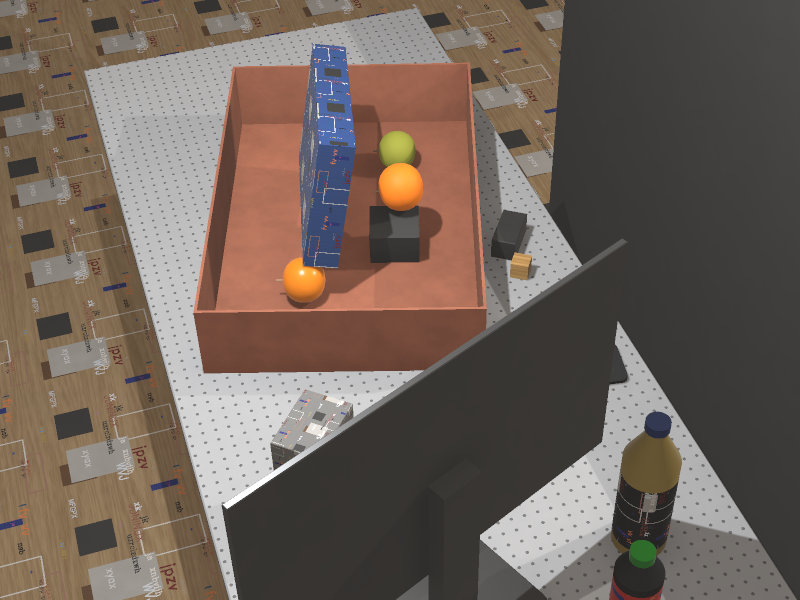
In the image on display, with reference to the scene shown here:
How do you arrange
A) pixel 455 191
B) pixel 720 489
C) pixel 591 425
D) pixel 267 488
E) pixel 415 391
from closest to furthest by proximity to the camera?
pixel 267 488, pixel 415 391, pixel 591 425, pixel 720 489, pixel 455 191

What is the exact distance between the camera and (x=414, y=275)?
204.1 cm

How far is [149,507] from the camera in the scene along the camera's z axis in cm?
267.7

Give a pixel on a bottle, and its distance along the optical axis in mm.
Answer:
(647, 486), 1561 mm

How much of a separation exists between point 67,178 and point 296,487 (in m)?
2.411

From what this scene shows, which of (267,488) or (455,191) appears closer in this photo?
(267,488)

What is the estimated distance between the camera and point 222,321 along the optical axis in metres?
1.832

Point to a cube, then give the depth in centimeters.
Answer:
[520,266], 201.7 centimeters

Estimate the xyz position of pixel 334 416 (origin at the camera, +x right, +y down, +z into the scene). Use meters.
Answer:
(-0.079, 0.140, 1.609)

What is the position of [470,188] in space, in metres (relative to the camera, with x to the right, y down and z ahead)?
(0.116, -0.183, 2.192)

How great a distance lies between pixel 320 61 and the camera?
6.683ft

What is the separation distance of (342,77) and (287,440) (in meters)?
0.657

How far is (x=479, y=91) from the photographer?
146.06 inches

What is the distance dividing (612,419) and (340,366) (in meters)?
0.387

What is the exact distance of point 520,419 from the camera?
4.795 feet

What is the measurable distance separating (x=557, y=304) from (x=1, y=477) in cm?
171.2

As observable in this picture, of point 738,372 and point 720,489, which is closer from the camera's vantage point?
point 720,489

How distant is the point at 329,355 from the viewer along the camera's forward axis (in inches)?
73.94

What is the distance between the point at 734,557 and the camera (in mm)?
1657
